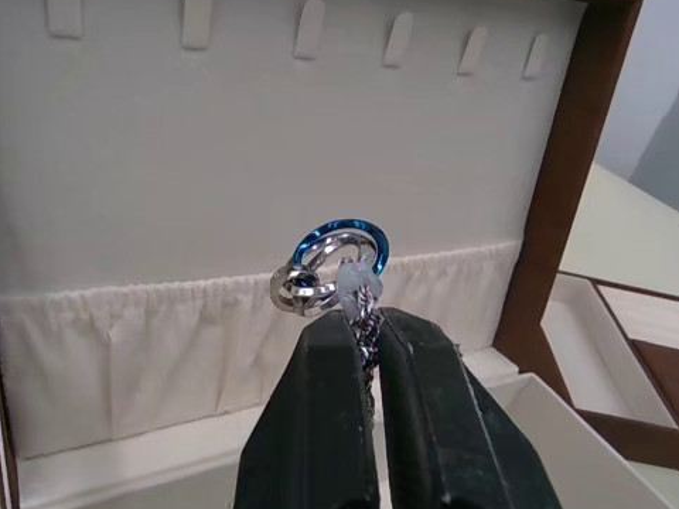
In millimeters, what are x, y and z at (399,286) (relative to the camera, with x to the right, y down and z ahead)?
(24, 13, 224)

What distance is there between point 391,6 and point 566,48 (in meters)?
0.087

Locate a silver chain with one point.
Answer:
[335,269]

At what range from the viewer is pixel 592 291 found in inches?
16.71

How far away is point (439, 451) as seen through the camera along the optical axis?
0.206 ft

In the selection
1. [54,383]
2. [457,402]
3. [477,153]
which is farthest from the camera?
[477,153]

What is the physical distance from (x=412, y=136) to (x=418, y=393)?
0.467 ft

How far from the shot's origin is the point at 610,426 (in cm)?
30.8

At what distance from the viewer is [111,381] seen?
0.563 ft

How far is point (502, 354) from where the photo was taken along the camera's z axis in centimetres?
27.9

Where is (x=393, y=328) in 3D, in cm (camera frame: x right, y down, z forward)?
(0.8, 1.2, 8.8)

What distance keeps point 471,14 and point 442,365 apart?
150 mm

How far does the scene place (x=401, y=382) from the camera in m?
0.075

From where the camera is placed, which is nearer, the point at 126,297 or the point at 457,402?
the point at 457,402

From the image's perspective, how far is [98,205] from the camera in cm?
15.2

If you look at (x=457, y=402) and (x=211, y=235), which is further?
(x=211, y=235)

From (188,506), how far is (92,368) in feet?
0.214

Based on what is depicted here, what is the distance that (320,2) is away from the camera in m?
0.160
